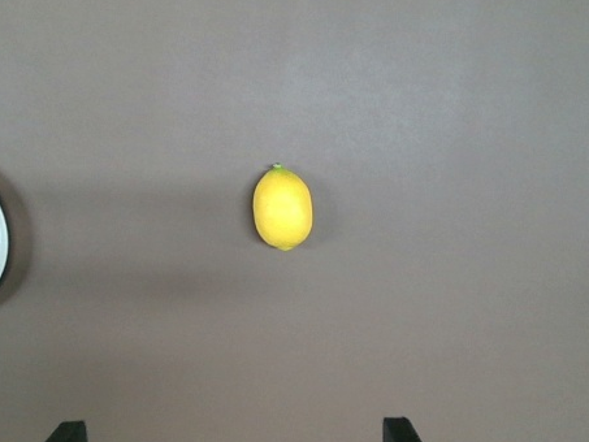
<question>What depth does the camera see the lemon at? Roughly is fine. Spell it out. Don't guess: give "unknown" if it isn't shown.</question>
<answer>fifty-two centimetres</answer>
